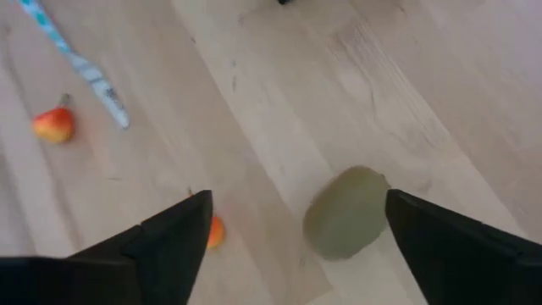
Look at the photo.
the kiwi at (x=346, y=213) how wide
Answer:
It measures about 1.9 in.
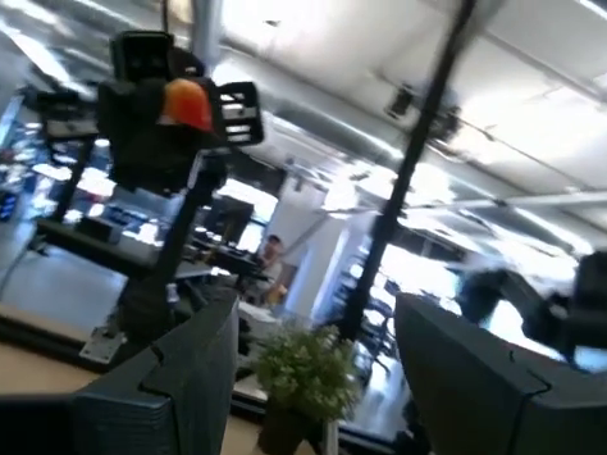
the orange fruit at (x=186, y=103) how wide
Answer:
It measures about 1.3 in.
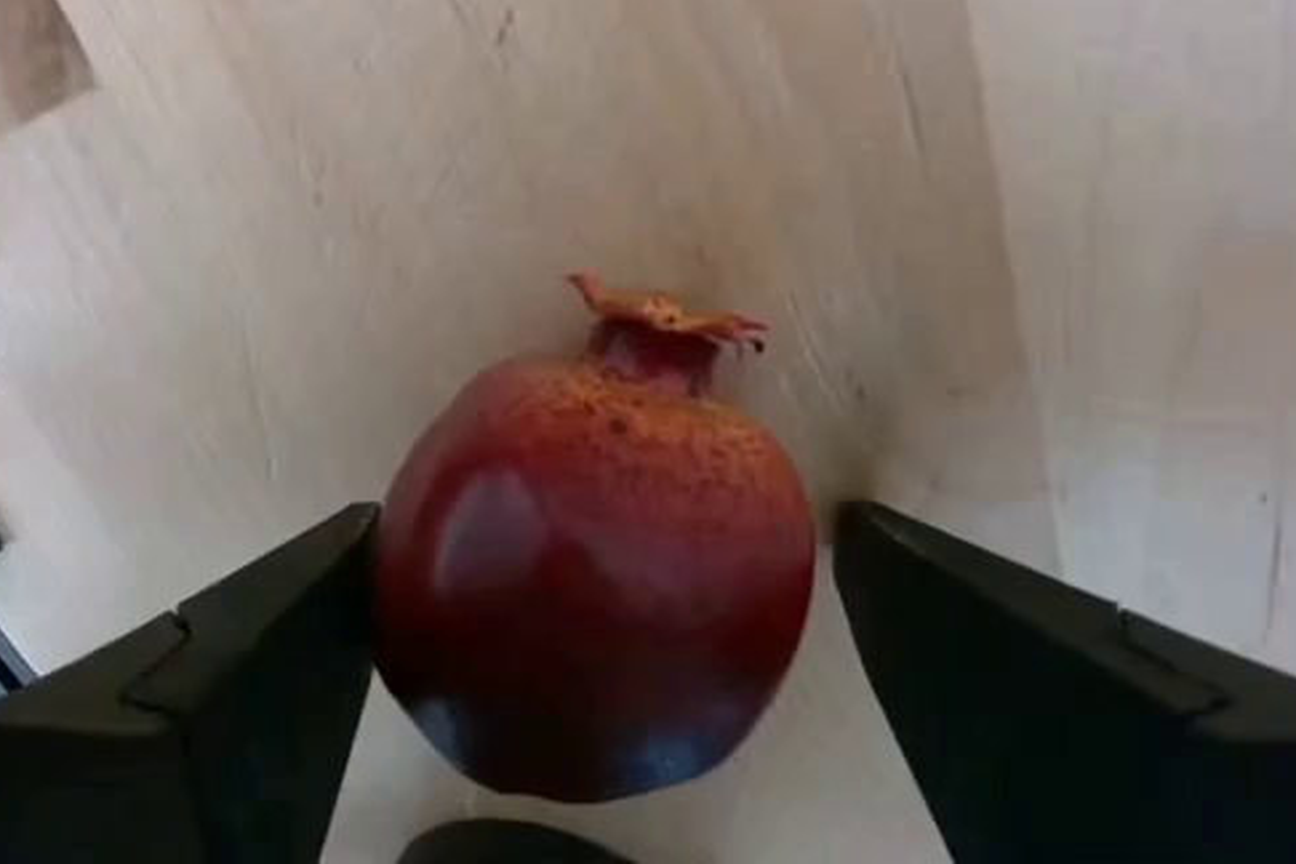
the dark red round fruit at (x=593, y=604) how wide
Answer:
It measures about 1.8 in.
